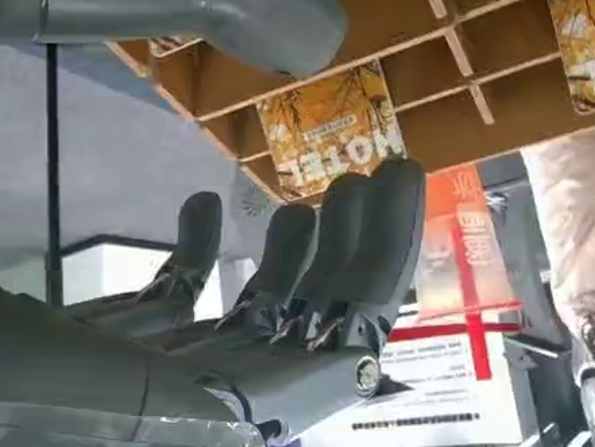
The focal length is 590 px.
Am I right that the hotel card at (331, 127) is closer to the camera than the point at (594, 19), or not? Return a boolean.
false

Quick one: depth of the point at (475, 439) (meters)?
Approximately 4.716 meters.

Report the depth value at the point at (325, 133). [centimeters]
Estimated at 22.8 centimeters.

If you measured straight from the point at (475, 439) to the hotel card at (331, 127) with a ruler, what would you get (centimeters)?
Around 506.4 centimeters.

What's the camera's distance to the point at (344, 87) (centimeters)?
Maybe 22.2 centimeters.

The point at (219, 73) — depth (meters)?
I'd estimate 0.230 meters.

